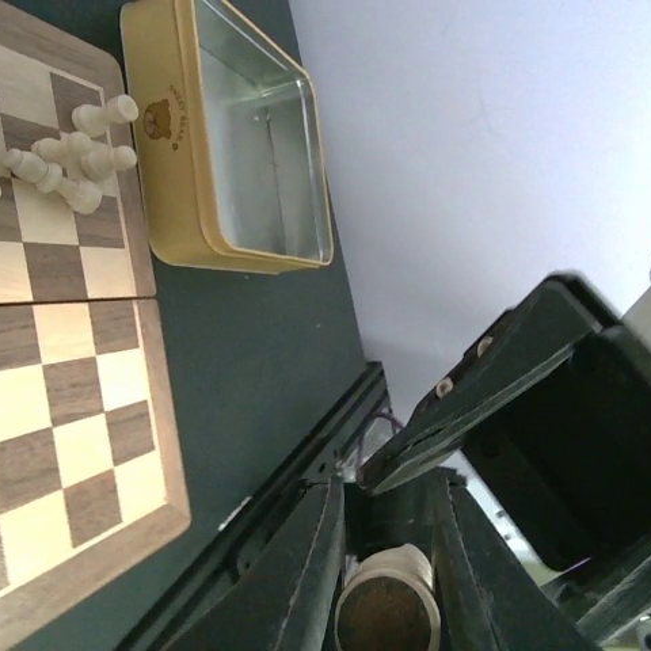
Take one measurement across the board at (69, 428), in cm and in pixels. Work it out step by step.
Real size ≈ 14.3 cm
Endpoints: (69, 304), (69, 604)
Size in the image = 604 - 304 = 300 px
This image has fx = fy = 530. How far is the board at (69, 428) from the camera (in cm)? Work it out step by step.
Depth = focal length · real size / size in the image = 530 · 14.3 / 300 = 25.3 cm
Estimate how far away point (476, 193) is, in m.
0.664
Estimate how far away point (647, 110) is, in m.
0.591
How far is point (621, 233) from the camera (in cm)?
63.4
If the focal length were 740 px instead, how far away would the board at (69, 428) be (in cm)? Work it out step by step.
Depth = focal length · real size / size in the image = 740 · 14.3 / 300 = 35.3 cm
